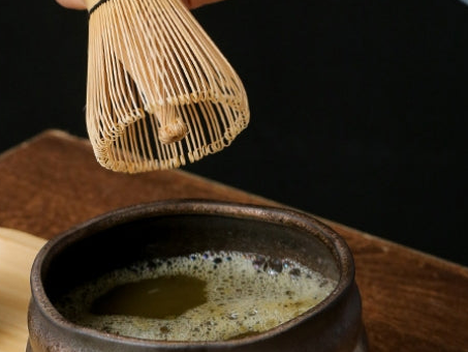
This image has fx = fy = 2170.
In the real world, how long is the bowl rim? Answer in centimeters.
11.6
